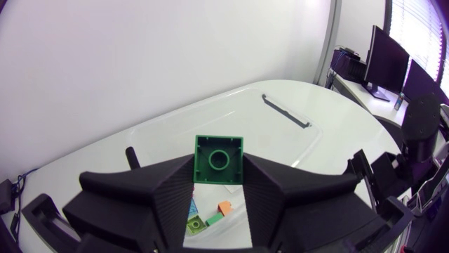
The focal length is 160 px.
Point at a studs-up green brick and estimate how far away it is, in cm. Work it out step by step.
Position in the image: (219, 150)
Edges: (217, 184), (219, 137)
Span in the image = √((219 − 217)² + (184 − 137)²) = 47 px
Actual span ≈ 3.1 cm
Distance = focal length × actual span ÷ span in the image = 160 × 3.1 ÷ 47 = 10.6 cm
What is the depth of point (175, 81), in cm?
52.1
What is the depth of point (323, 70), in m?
0.78
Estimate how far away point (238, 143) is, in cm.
10.7
